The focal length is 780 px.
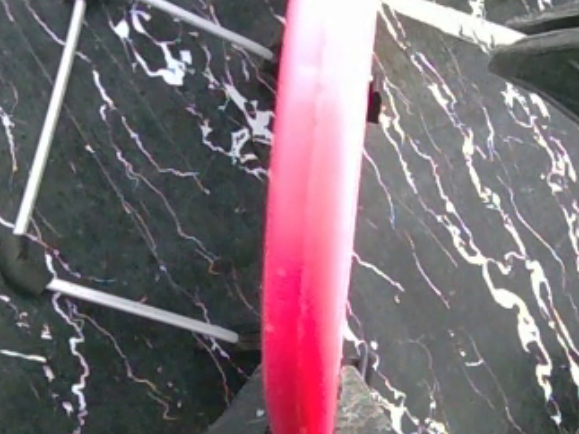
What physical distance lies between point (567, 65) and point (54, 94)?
8.38 inches

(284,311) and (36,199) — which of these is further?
(36,199)

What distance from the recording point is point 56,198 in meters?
0.317

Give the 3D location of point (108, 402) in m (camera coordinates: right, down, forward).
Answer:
(-0.071, 0.073, 0.301)

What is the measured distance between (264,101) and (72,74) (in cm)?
10.5

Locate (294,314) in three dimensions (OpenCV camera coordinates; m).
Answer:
(0.001, 0.009, 0.071)

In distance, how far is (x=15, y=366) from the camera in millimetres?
283

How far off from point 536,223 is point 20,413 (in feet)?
1.269

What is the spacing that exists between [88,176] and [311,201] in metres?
0.277

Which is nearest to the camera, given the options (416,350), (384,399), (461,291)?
(384,399)

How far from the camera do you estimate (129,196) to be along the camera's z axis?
0.340m

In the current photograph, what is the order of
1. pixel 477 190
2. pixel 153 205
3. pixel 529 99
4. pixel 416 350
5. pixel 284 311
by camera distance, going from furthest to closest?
1. pixel 529 99
2. pixel 477 190
3. pixel 416 350
4. pixel 153 205
5. pixel 284 311

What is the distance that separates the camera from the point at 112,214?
1.084 feet

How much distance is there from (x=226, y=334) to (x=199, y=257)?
0.121ft

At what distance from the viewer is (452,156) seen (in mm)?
504

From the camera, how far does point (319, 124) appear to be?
0.217ft

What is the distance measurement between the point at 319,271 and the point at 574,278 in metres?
0.530

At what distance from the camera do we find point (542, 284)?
525mm

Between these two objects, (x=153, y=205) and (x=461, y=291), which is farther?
(x=461, y=291)

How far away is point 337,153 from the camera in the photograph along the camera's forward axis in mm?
67

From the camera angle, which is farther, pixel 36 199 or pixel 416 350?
pixel 416 350

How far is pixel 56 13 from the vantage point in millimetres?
347

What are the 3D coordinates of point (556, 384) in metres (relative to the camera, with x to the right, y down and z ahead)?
(0.177, 0.111, 0.498)
